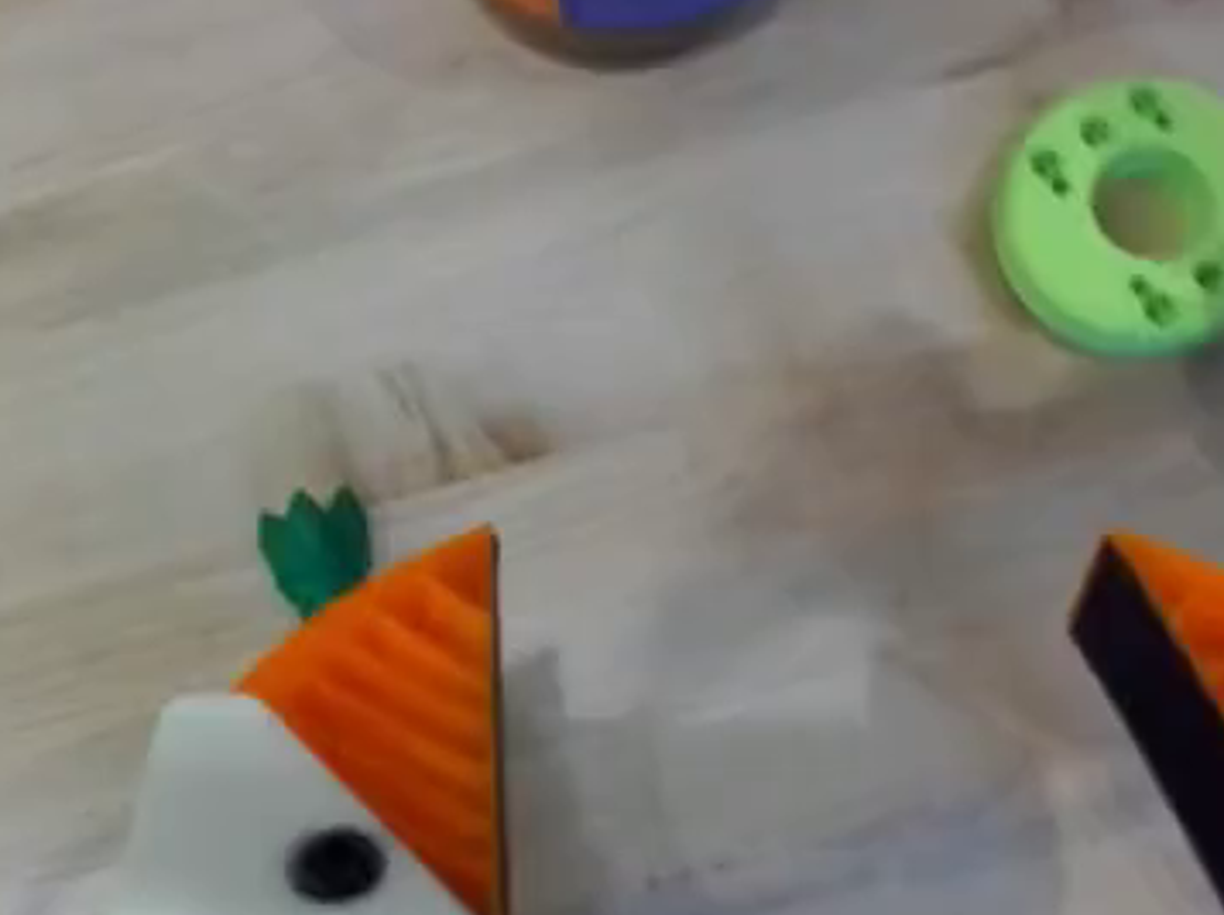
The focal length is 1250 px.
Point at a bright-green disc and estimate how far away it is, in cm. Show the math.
Pixel: (1140, 200)
Endpoints: (1081, 94), (1203, 340)
Apparent size = √((1203 − 1081)² + (340 − 94)²) = 275 px
Physical size ≈ 9.4 cm
Depth = focal length × physical size / apparent size = 1250 × 9.4 / 275 = 42.7 cm
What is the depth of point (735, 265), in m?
0.452
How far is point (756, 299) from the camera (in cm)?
44.7
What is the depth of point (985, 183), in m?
0.456
